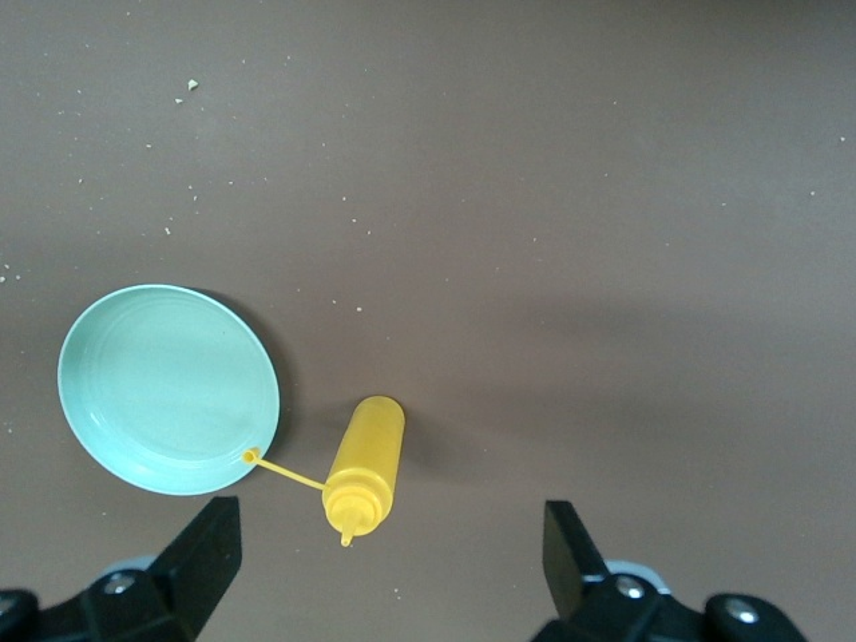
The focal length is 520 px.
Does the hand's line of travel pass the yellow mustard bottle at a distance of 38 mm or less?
No
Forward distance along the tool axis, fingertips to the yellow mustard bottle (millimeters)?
167
